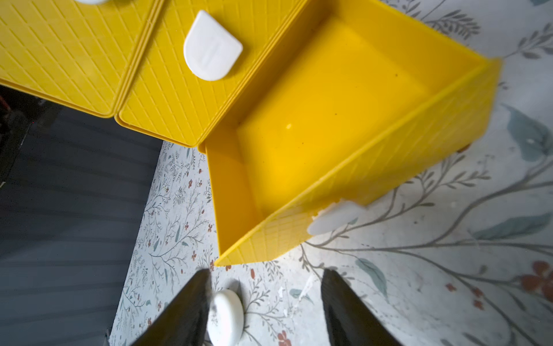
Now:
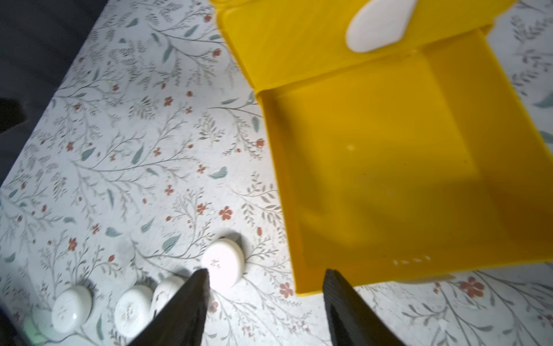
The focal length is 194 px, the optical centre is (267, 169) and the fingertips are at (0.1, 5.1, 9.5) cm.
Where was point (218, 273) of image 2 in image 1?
[216, 332]
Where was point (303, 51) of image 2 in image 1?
[192, 103]
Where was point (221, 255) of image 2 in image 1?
[218, 309]
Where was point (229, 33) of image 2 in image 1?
[134, 124]
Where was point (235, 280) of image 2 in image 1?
[232, 338]
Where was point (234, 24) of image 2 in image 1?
[131, 117]
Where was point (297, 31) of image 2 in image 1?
[172, 95]
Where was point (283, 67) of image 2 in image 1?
[193, 121]
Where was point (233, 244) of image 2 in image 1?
[230, 294]
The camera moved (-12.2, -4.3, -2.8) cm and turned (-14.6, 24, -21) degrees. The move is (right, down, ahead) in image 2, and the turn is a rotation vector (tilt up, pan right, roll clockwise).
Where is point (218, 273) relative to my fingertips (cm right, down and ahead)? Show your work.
Match in image 1: (216, 332)
Lens distortion: small
Without the rotation = (216, 332) rotated by (14.6, -24, 21) degrees = (74, 248)
Disparity in x = 74 - 218 = -144 px
Pixels from centre = 74 - 267 = -193 px
Depth = (focal length · move right - pixels from centre · move ahead) / disparity = (194 · (-12.2) - (-193) · (-2.8)) / (-144) = (-2366.8 - 540.4) / (-144) = -2907.2 / (-144) = 20.2 cm
Right of the camera ≈ -5.2 cm
Down from the camera ≈ 10.1 cm
Offset = (right, down, depth) - fingertips = (-5.2, 10.1, 20.2) - (0.1, 5.1, 9.5) = (-5.3, 5.0, 10.7) cm
Between the fingers? no
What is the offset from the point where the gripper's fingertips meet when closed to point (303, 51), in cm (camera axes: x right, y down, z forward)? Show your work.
Match in image 1: (192, 103)
Lens distortion: small
Without the rotation = (192, 103) rotated by (14.6, -24, 21) degrees = (107, -47)
Disparity in x = 107 - 303 = -196 px
Pixels from centre = 107 - 267 = -160 px
Depth = (focal length · move right - pixels from centre · move ahead) / disparity = (194 · (-12.2) - (-160) · (-2.8)) / (-196) = (-2366.8 - 448) / (-196) = -2814.8 / (-196) = 14.4 cm
Right of the camera ≈ 2.7 cm
Down from the camera ≈ -8.2 cm
Offset = (right, down, depth) - fingertips = (2.7, -8.2, 14.4) - (0.1, 5.1, 9.5) = (2.6, -13.3, 4.9) cm
Between the fingers? no
